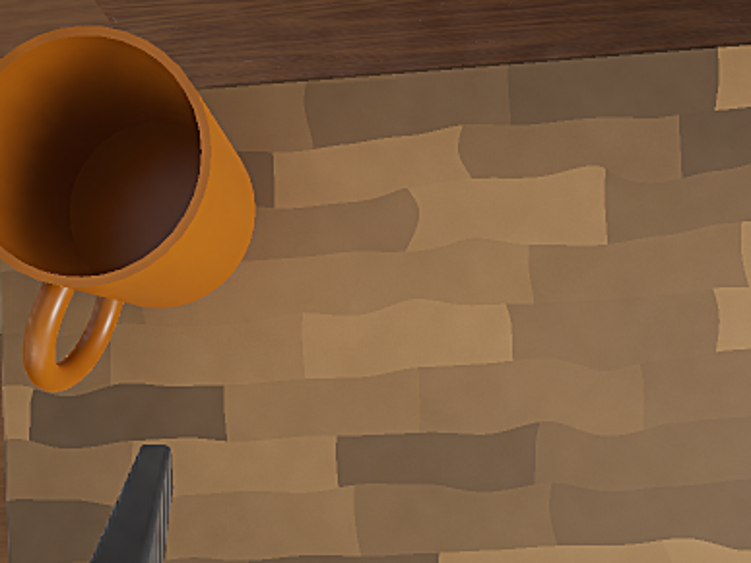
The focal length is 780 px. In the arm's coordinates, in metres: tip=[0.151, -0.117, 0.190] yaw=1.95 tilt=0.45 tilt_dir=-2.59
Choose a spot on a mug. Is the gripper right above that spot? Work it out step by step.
Mug: at (99, 185)
Going straight down, the gripper lands at: (243, 403)
Error right in the picture ≈ -0.061 m
Error up in the picture ≈ 0.087 m
Picture right, in the arm's axes = (cos(yaw), sin(yaw)) = (cos(1.95), sin(1.95)) = (-0.370, 0.929)
Picture up, in the arm's axes = (-sin(yaw), cos(yaw)) = (-0.929, -0.370)
Move = error right * picture right + error up * picture up = -0.061 * (-0.370, 0.929) + 0.087 * (-0.929, -0.370) = (-0.058, -0.089) m
New position = tip + move = (0.151, -0.117) + (-0.058, -0.089) = (0.093, -0.206) m
Length of the move = sqrt((-0.058)^2 + (-0.089)^2) = 0.106 m
Lined up (within 0.02 m)? 0.106 >= 0.02, so no
